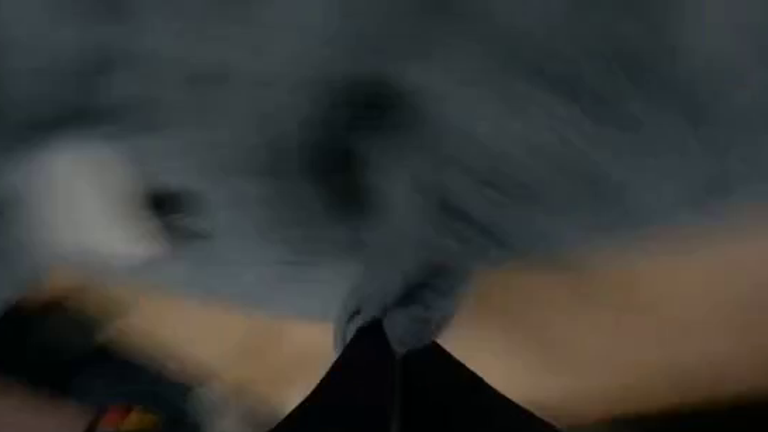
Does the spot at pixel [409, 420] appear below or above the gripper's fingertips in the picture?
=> Below.
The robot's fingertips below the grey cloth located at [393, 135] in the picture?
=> Yes.
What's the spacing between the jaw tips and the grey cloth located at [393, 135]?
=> ~4.6 cm.
